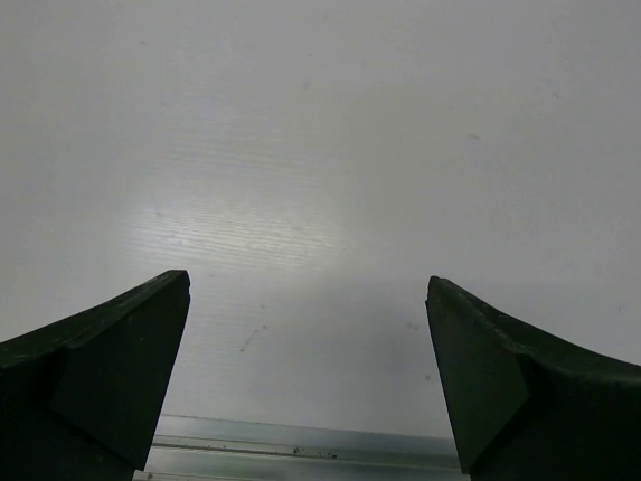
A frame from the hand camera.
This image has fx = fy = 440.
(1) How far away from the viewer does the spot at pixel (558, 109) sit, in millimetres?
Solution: approx. 355 millimetres
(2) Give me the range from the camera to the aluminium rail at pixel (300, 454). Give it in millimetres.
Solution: approx. 344 millimetres
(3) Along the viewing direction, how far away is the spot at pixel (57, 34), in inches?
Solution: approx. 14.3 inches
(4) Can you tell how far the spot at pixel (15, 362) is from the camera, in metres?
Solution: approx. 0.071 metres
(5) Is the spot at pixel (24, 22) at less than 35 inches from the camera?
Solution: yes
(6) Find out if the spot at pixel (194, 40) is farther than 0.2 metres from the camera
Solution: yes
